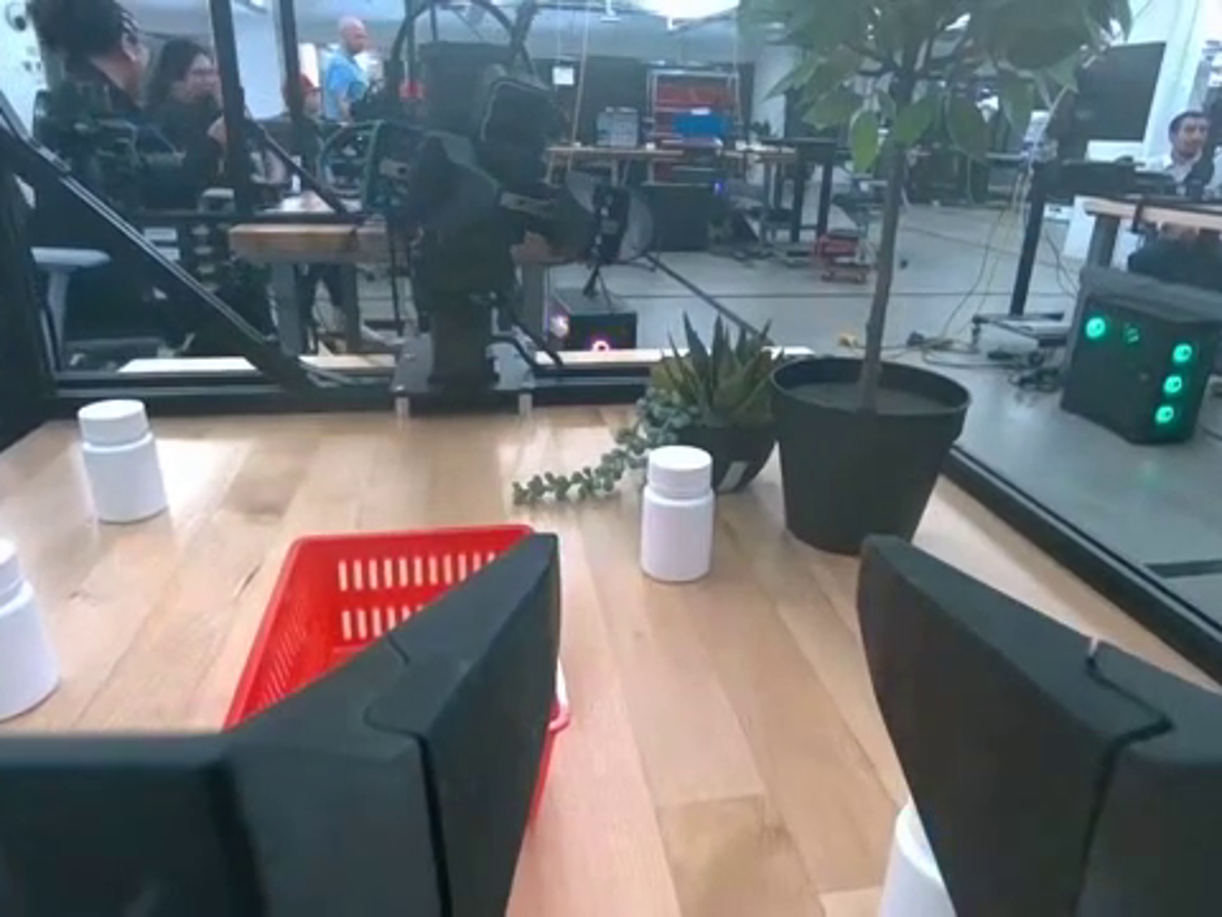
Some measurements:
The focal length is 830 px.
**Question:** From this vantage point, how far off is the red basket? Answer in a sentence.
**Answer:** The red basket lies at roughly 0.384 meters from the camera.

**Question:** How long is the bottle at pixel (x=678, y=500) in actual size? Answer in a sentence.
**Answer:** The maximum extent of the bottle at pixel (x=678, y=500) is roughly 0.077 meters.

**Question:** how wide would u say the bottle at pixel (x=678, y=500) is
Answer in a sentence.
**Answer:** The breadth of the bottle at pixel (x=678, y=500) is about 0.040 meters.

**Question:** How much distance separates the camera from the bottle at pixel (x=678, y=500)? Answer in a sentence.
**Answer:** The camera sees the bottle at pixel (x=678, y=500) at a depth of 0.458 meters.

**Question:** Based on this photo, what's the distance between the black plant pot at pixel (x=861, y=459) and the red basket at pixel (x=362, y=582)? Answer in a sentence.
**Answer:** The distance of the black plant pot at pixel (x=861, y=459) from the red basket at pixel (x=362, y=582) is about 0.284 meters.

